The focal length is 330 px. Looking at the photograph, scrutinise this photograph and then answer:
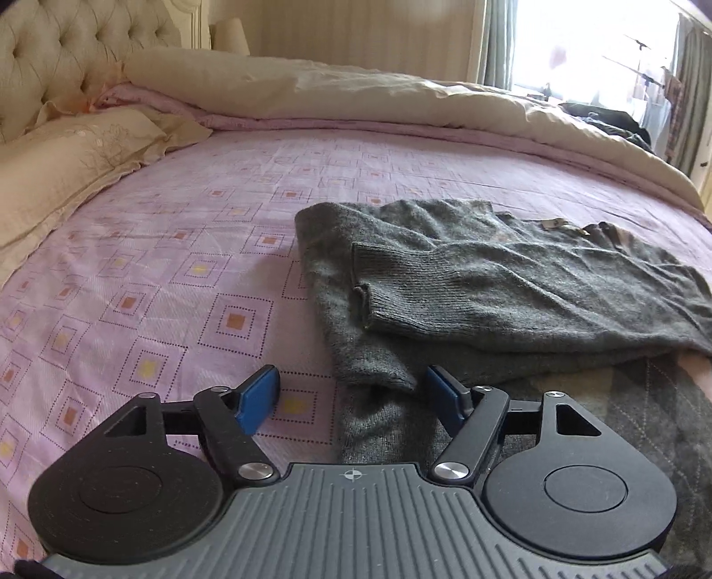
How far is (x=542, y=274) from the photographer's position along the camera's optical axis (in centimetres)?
20.2

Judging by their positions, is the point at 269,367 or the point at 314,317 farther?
the point at 314,317

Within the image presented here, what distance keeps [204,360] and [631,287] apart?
30.8 centimetres

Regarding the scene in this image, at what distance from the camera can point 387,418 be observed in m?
0.129

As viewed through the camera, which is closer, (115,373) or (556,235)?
(115,373)

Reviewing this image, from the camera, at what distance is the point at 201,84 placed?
1.721ft

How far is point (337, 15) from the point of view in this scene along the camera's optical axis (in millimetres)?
1599

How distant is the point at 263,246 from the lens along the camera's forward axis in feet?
0.776

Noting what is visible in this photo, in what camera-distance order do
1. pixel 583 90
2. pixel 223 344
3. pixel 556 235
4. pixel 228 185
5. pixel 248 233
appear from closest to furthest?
1. pixel 223 344
2. pixel 248 233
3. pixel 556 235
4. pixel 228 185
5. pixel 583 90

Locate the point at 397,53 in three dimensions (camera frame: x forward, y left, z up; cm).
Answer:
(167.4, -28.5, 154.9)

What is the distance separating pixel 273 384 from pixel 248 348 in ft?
0.125

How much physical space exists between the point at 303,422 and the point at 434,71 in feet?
7.198

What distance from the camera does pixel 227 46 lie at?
4.124ft

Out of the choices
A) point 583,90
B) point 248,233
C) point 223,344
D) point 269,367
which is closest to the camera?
point 269,367

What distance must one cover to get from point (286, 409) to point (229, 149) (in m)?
0.463

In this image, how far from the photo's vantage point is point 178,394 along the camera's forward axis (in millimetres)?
138

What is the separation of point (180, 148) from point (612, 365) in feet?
2.185

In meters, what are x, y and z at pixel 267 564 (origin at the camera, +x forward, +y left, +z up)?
(0.037, 0.013, -0.041)

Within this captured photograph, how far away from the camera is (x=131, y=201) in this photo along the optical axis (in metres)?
0.312

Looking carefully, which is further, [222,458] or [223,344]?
[223,344]

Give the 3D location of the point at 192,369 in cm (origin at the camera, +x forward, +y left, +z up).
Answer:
(15.1, 8.1, -3.6)

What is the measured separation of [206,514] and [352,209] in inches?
8.24

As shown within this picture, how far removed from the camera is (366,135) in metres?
0.551
